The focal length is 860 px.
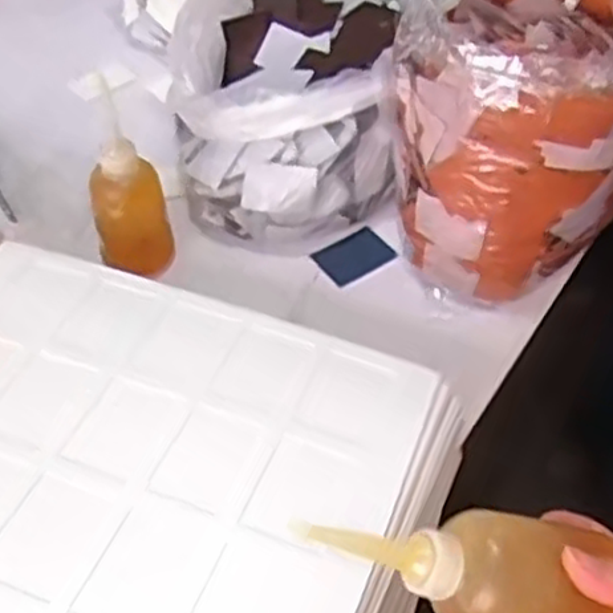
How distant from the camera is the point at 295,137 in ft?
2.44

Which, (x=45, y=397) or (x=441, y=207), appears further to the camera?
(x=441, y=207)

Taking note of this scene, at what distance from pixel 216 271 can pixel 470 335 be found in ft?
0.76

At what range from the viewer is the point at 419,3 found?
2.106 ft

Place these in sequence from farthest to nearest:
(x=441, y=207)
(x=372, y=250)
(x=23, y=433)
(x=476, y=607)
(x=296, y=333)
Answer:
(x=372, y=250), (x=441, y=207), (x=296, y=333), (x=23, y=433), (x=476, y=607)

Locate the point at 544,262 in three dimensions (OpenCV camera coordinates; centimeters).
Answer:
(19.6, -3.7, 70.9)

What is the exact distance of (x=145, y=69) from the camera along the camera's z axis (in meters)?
0.96

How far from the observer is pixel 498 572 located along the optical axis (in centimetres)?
38.3

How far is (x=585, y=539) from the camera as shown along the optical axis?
410mm

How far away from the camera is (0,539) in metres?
0.48

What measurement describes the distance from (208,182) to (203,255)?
0.221 ft

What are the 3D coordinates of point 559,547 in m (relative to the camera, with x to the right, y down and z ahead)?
(0.117, 0.112, 0.399)

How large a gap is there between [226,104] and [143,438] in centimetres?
32.6

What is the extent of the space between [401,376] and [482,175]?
0.575ft

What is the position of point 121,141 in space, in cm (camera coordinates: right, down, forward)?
(-15.0, -13.3, 69.3)

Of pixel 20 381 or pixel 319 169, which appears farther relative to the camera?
pixel 319 169

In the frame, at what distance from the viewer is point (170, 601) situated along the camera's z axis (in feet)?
1.50

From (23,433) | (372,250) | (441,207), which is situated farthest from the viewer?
(372,250)

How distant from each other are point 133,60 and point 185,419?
0.57 metres

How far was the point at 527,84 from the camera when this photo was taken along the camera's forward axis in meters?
0.59

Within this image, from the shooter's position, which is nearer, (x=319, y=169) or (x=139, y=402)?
(x=139, y=402)

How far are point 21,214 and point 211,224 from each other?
16.8 centimetres

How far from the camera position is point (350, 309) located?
741 mm
